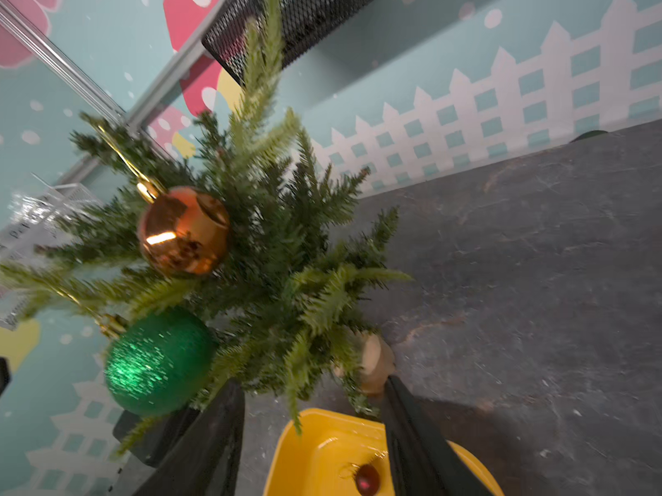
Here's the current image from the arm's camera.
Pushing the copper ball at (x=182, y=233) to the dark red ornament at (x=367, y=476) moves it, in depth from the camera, farther
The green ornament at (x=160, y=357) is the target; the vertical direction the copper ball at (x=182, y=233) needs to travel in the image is down.
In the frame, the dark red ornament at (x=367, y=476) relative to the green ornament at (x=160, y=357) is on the right.
